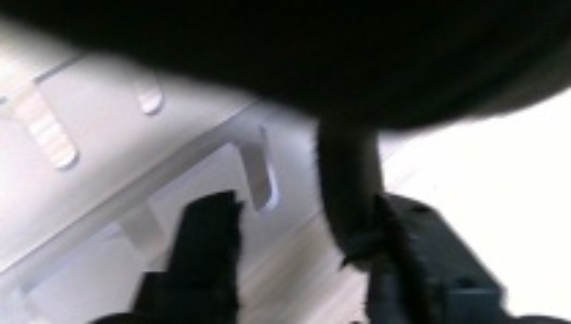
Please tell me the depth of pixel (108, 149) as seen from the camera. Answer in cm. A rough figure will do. 22 centimetres
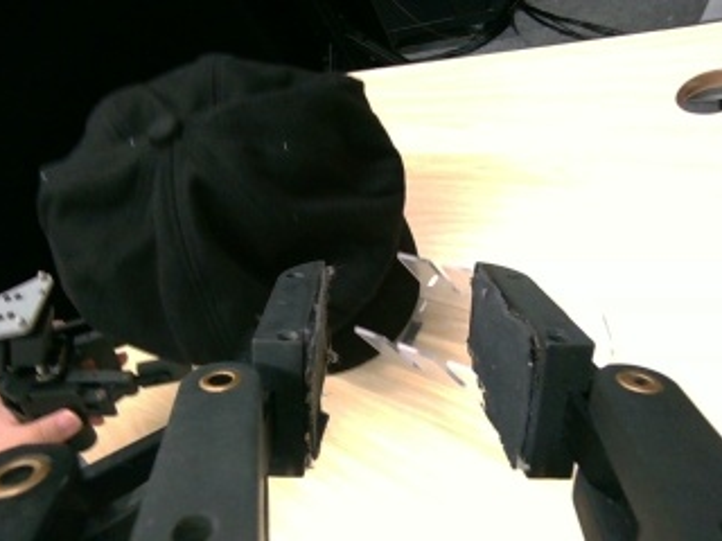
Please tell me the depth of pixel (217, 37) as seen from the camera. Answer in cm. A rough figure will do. 129 centimetres
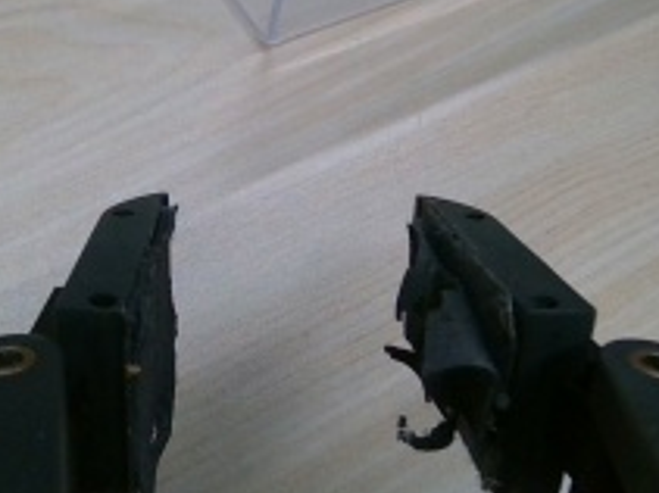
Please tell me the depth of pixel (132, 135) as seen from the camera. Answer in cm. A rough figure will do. 15 centimetres
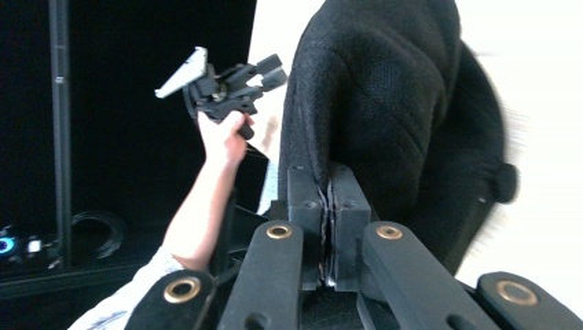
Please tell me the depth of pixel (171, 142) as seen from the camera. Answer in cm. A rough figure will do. 124 centimetres
